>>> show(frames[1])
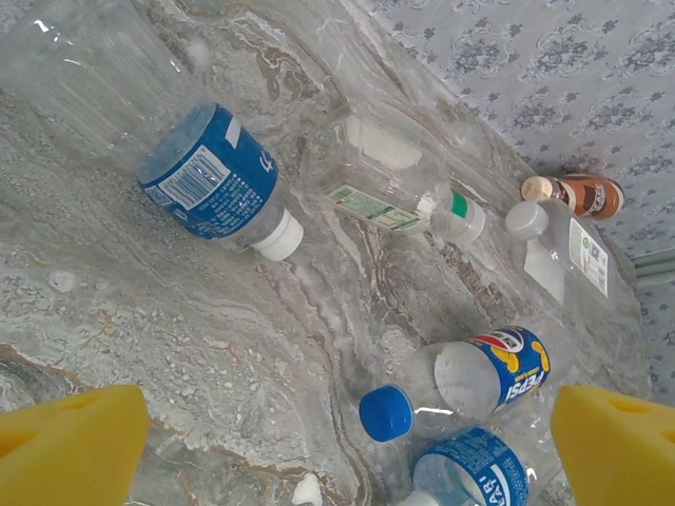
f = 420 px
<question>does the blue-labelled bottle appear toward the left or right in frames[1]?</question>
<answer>right</answer>
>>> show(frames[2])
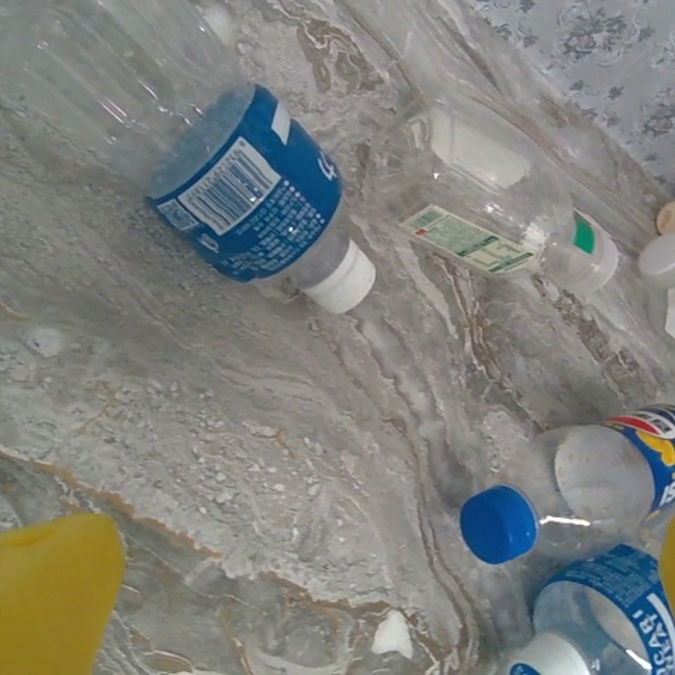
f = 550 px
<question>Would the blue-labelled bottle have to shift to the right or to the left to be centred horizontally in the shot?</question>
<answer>left</answer>
